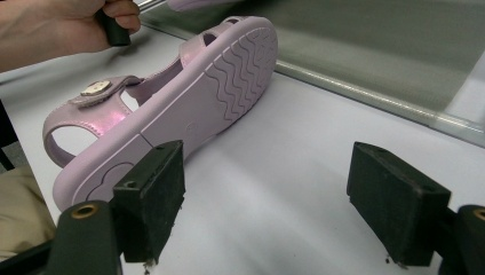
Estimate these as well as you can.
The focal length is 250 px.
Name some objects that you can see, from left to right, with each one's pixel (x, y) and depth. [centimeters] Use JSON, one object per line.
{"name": "pink sandal", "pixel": [220, 73], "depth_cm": 14.9}
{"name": "clear plastic panel", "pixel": [418, 61], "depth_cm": 20.6}

